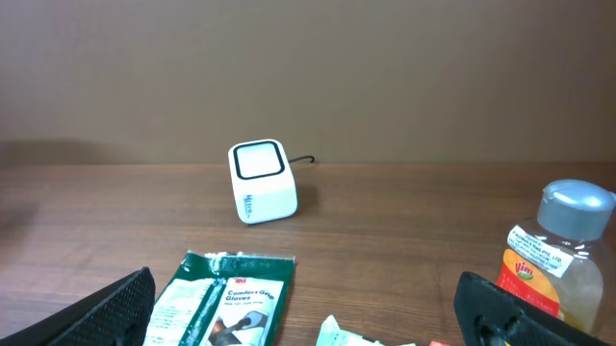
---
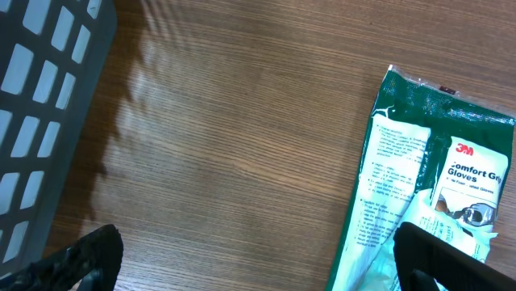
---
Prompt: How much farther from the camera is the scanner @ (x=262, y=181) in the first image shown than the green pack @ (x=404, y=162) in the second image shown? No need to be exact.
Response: 22 centimetres.

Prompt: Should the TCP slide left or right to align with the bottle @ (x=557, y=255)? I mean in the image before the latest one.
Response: Right.

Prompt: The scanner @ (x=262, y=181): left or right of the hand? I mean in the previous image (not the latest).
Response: Left.

